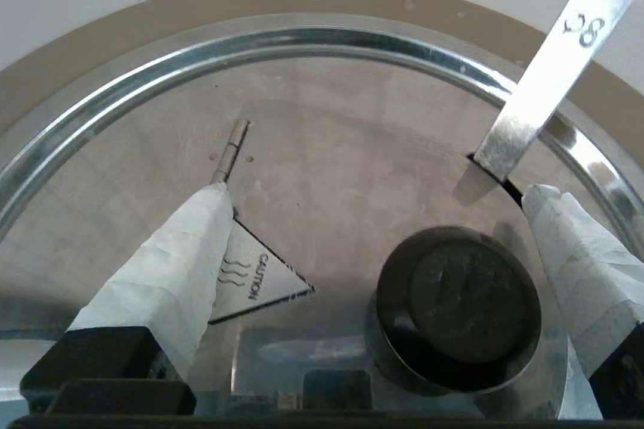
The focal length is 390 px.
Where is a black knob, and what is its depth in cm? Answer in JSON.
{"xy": [457, 309], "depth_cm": 9.9}
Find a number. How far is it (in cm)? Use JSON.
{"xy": [590, 33], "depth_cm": 11.5}
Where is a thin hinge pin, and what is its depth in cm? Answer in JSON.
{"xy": [229, 151], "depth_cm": 14.6}
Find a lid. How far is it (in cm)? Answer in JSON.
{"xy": [333, 171], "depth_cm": 14.4}
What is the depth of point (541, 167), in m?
0.153
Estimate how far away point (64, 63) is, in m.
0.156
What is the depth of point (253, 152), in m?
0.146
